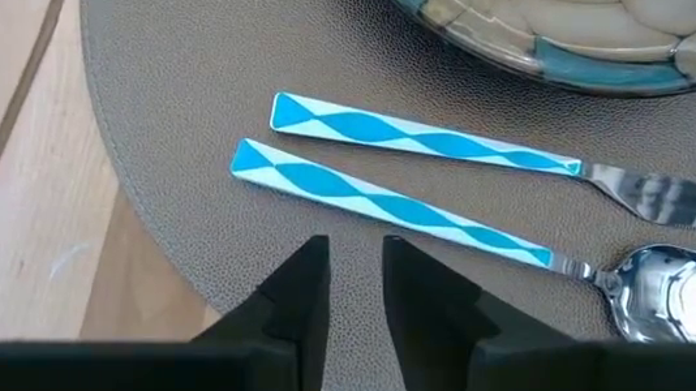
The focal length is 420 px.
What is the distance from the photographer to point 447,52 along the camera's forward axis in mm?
177

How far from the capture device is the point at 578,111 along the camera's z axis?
177 mm

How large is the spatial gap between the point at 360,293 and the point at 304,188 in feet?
0.15

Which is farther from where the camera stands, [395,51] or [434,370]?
[395,51]

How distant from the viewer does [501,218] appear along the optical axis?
0.552 ft

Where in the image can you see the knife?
(426, 142)

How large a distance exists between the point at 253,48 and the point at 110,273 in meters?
0.10

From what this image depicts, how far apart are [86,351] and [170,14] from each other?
171 mm

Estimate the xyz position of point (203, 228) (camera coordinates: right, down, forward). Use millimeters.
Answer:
(-55, 13, 159)

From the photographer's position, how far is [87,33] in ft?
0.55

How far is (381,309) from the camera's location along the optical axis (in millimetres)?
160

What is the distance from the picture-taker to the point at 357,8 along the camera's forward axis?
0.18m

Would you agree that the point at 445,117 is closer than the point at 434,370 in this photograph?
No

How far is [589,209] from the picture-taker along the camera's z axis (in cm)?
17.1

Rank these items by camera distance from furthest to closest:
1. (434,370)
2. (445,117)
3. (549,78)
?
(445,117), (549,78), (434,370)

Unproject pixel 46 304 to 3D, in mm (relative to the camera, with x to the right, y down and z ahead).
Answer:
(-113, 41, 150)

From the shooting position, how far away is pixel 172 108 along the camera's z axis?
0.16 meters

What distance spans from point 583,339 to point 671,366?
146mm
